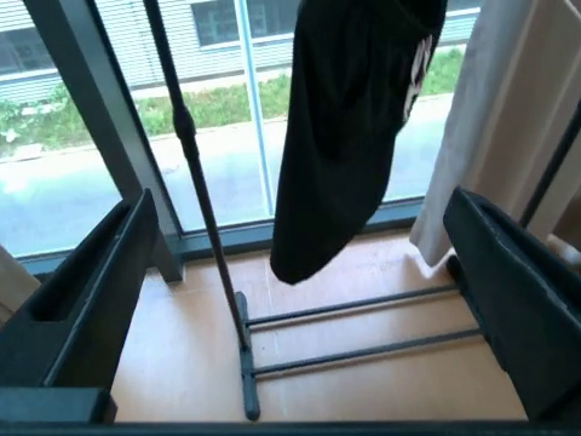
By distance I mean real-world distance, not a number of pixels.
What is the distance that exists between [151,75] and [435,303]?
1131 millimetres

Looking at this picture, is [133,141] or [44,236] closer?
[133,141]

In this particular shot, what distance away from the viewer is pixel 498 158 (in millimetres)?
1143

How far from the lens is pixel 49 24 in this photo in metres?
0.789

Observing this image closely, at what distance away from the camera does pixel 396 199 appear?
5.063ft

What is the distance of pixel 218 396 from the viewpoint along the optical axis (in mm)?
1147

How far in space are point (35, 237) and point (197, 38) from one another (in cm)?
94.0

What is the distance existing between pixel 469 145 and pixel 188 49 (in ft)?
2.579

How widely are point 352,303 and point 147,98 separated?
0.909 metres

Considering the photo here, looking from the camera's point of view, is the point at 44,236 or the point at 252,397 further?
the point at 44,236

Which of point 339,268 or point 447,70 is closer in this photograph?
point 447,70

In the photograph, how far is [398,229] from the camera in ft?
5.070

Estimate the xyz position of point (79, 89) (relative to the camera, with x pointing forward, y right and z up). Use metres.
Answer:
(0.895, -0.494, 0.301)

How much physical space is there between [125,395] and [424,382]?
2.895 feet

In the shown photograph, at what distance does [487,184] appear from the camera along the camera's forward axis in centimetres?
121.7

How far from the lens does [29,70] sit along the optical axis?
0.953m

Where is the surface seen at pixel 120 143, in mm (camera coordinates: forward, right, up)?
(1011, -447, 195)

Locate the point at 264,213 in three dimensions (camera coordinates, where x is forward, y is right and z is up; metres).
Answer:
(1.551, -0.109, 0.018)

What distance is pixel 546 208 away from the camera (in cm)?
129.2

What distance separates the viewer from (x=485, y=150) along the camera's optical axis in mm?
1130

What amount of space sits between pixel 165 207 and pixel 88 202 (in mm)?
252
